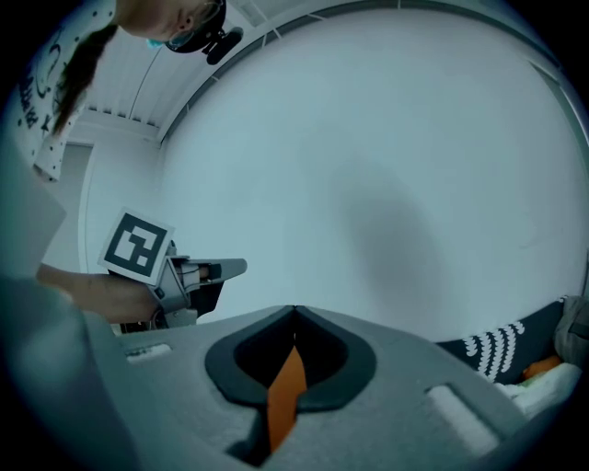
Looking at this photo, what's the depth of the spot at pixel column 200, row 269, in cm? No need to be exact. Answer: 15
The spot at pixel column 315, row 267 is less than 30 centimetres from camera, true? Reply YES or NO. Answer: NO.
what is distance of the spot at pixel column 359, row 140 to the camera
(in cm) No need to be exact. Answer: 38
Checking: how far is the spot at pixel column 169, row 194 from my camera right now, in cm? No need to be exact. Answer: 112
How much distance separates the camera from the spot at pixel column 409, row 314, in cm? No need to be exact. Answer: 32
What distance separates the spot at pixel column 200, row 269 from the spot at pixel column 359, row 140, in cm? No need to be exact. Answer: 54
